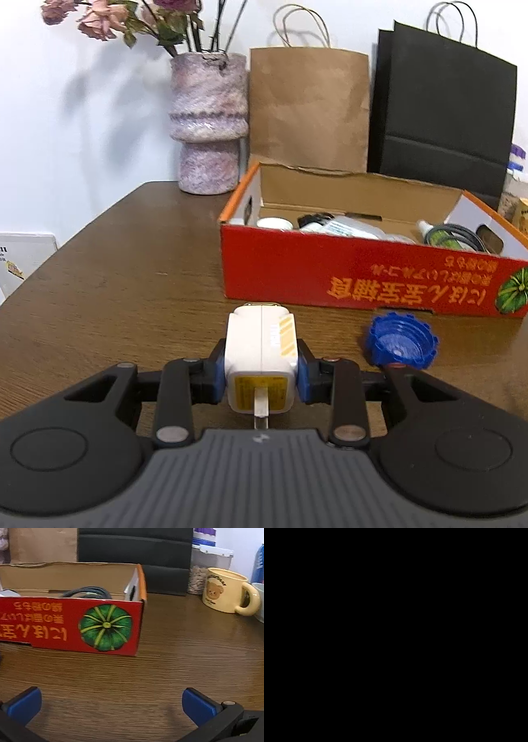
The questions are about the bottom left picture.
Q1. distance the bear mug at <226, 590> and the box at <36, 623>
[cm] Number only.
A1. 35.6

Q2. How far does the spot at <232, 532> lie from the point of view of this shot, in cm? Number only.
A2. 52.6

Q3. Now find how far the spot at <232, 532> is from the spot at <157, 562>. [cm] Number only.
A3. 28.0

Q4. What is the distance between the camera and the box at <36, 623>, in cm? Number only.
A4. 23.5

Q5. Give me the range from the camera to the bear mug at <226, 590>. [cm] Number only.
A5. 40.5

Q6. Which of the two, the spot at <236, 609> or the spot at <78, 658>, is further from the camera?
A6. spot at <236, 609>

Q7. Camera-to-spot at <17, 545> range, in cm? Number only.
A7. 49.0

